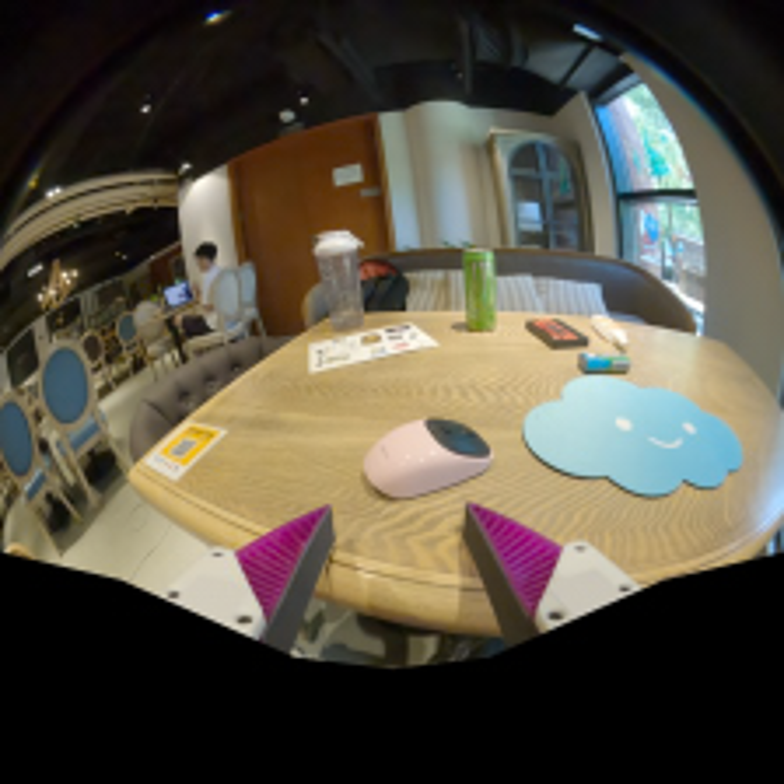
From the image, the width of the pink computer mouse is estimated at 0.053 m.
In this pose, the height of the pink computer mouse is 0.035 m.
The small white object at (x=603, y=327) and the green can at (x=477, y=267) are 0.272 m apart.
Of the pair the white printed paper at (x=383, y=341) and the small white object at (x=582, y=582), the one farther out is the white printed paper.
